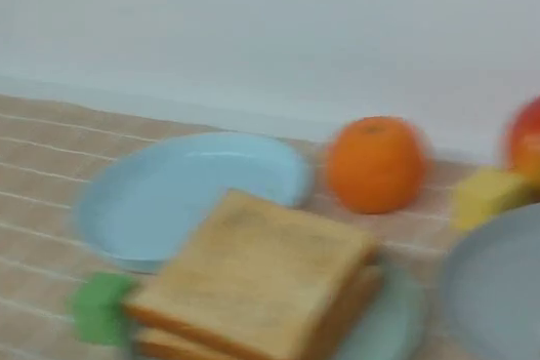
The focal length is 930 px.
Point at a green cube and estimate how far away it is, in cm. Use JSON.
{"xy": [97, 297], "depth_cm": 60.9}
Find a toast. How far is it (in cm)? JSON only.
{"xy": [266, 262], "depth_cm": 57.9}
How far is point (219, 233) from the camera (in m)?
0.601
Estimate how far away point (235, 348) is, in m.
0.543
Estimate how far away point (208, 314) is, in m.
0.556
